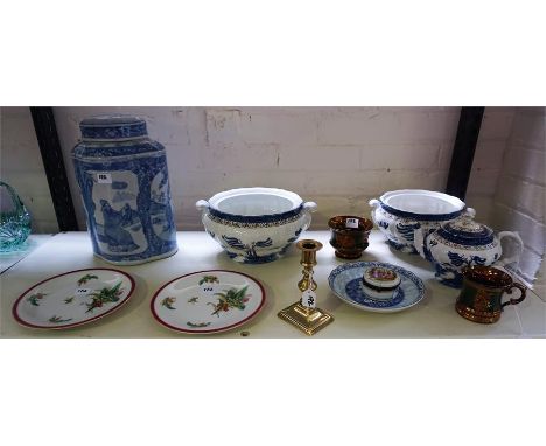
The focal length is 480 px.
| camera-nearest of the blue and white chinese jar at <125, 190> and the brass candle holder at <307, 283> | The brass candle holder |
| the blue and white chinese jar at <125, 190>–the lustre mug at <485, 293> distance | 745 millimetres |
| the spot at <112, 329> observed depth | 892 millimetres |
